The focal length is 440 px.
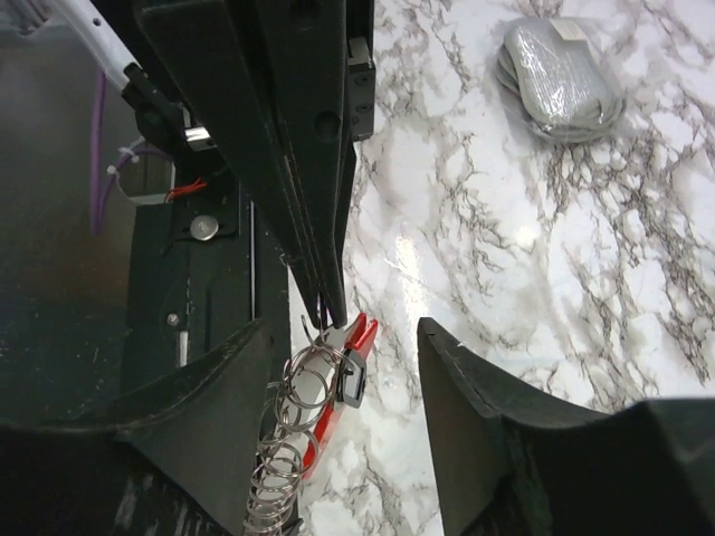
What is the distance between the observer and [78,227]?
1.550 feet

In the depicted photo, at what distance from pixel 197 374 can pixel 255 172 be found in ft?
0.219

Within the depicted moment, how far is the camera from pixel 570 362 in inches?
16.05

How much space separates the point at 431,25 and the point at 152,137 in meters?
0.393

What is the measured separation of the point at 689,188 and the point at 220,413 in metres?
0.558

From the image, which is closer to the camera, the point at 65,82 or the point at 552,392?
the point at 552,392

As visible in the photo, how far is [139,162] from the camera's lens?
504mm

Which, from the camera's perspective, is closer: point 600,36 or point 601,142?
point 601,142

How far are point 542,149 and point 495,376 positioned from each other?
47.3 centimetres

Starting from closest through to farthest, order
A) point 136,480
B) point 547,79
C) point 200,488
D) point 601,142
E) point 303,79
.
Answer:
1. point 136,480
2. point 200,488
3. point 303,79
4. point 547,79
5. point 601,142

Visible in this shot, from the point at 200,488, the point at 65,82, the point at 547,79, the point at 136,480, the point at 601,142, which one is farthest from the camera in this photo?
the point at 65,82

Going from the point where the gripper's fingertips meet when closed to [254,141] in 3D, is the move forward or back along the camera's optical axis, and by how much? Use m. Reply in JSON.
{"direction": "back", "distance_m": 0.020}

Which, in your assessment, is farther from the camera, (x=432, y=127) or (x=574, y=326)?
(x=432, y=127)

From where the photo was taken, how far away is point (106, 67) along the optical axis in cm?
35.4

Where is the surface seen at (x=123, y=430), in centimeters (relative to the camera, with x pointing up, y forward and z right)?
(-2.2, 5.9, -3.2)

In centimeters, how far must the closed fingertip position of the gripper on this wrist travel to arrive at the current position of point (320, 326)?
2.2

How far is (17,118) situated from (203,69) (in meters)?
0.582

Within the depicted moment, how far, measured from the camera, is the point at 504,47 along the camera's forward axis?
0.503 m

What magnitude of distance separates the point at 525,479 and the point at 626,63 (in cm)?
64.8

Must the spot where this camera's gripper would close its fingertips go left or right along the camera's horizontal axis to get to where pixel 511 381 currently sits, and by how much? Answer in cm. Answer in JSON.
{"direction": "right", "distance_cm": 3.7}

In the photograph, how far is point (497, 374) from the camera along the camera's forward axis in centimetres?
9.3

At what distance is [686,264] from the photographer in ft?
1.447

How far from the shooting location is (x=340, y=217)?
18.1cm

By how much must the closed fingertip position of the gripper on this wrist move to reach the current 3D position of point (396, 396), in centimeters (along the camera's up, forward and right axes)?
(-9.6, 25.1, 3.9)

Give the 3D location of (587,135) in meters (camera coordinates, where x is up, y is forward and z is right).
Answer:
(0.146, 0.473, 0.246)

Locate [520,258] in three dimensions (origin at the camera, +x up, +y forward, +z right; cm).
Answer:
(1.2, 44.9, 16.4)

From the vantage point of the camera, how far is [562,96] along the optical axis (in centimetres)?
45.7
